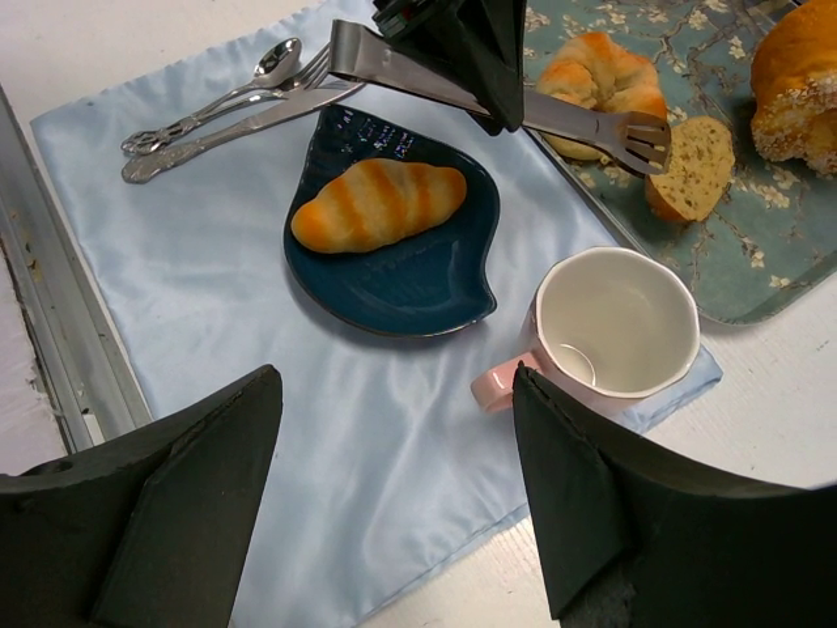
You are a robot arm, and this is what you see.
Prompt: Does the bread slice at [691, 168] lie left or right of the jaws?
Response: Right

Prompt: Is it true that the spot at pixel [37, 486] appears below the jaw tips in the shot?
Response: Yes

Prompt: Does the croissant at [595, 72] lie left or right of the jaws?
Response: Right

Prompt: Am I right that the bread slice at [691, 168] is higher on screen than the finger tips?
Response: Yes

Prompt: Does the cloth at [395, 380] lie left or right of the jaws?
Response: Left

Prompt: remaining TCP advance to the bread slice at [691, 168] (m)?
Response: Approximately 0.25 meters

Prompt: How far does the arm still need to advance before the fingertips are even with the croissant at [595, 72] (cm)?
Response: Approximately 33 centimeters

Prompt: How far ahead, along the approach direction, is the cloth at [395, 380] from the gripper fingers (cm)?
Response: Approximately 11 centimeters

